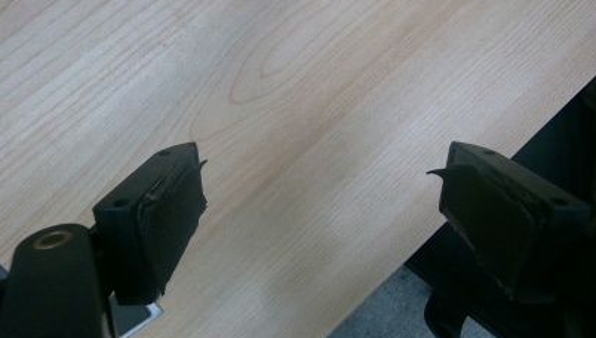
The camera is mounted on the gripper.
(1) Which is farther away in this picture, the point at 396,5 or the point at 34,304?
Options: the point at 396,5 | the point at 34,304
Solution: the point at 396,5
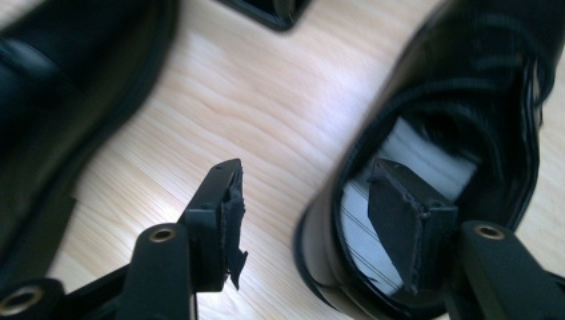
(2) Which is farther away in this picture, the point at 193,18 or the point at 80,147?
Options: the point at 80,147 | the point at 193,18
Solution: the point at 193,18
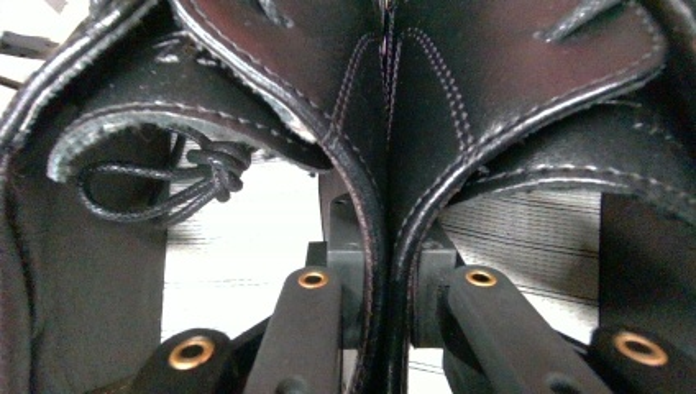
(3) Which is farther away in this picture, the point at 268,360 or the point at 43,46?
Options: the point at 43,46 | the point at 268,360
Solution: the point at 43,46
